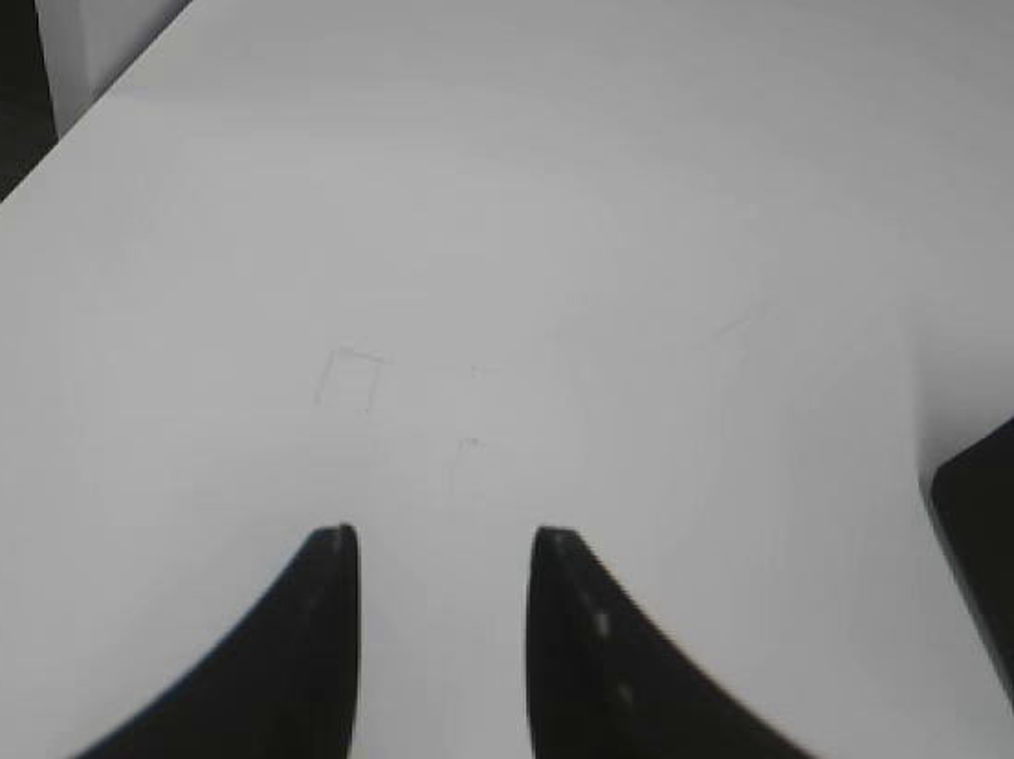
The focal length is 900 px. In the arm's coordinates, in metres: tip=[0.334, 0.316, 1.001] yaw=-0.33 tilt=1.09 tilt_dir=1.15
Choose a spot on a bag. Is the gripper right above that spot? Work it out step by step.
Bag: at (980, 510)
Spot straight below the gripper: below the image
Error right in the image ≈ 0.252 m
Error up in the image ≈ 0.144 m
Image right, in the arm's axes = (cos(yaw), sin(yaw)) = (cos(-0.33), sin(-0.33)) = (0.946, -0.324)
Image up, in the arm's axes = (-sin(yaw), cos(yaw)) = (0.324, 0.946)
Move = error right · image right + error up · image up = 0.252 · (0.946, -0.324) + 0.144 · (0.324, 0.946) = (0.285, 0.055) m
Goal = tip + move = (0.334, 0.316) + (0.285, 0.055) = (0.619, 0.371) m
Length of the move = √(0.285² + 0.055²) = 0.290 m
Lined up (within 0.02 m)? 0.290 ≥ 0.02, so no
